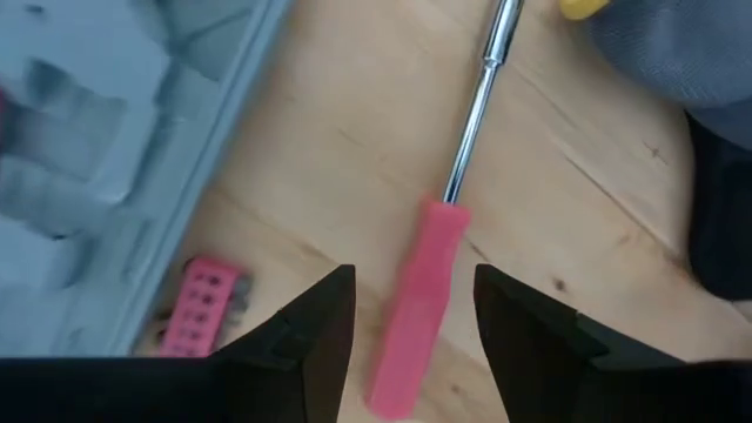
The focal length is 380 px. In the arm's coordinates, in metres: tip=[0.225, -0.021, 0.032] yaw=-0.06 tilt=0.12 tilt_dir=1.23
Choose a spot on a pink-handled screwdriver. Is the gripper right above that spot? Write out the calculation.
Pink-handled screwdriver: pixel (421, 299)
Where the gripper would land: (401, 236)
Offset right in the image: about 0.007 m
Offset up in the image: about -0.023 m
Image right, in the arm's axes = (cos(yaw), sin(yaw)) = (cos(-0.06), sin(-0.06)) = (0.998, -0.060)
Image up, in the arm's axes = (-sin(yaw), cos(yaw)) = (0.060, 0.998)
Move = offset right * image right + offset up * image up = 0.007 * (0.998, -0.060) + (-0.023) * (0.060, 0.998) = (0.006, -0.023) m
New position = tip + move = (0.225, -0.021) + (0.006, -0.023) = (0.231, -0.044) m
Length of the move = sqrt(0.006^2 + (-0.023)^2) = 0.024 m
Lined up (within 0.02 m)? 0.024 >= 0.02, so no
